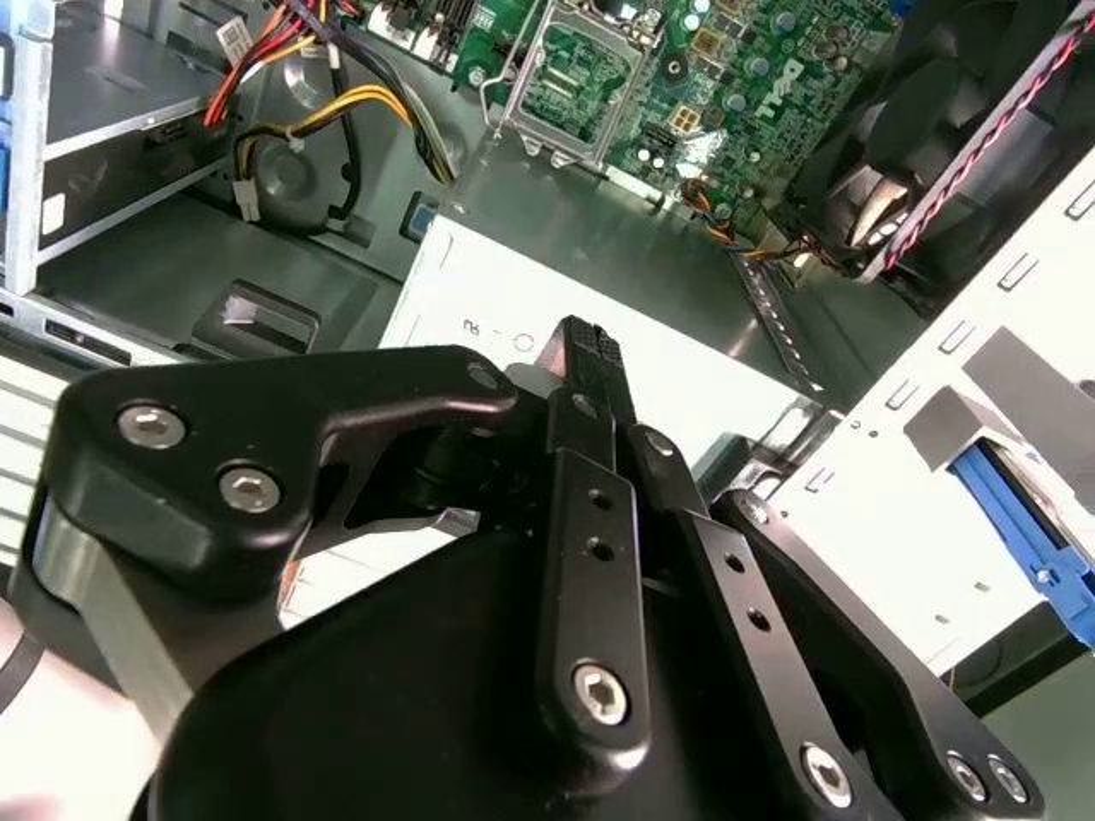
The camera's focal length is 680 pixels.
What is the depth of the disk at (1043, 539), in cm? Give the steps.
True size ≈ 2.5 cm
Edges: (1017, 560), (1061, 526)
Size in the image = sqrt((1061 - 1017)^2 + (560 - 526)^2) = 56 px
Distance = focal length * true size / size in the image = 680 * 2.5 / 56 = 30.4 cm
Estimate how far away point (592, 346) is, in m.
0.157
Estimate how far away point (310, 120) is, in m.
0.265
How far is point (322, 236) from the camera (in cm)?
35.3
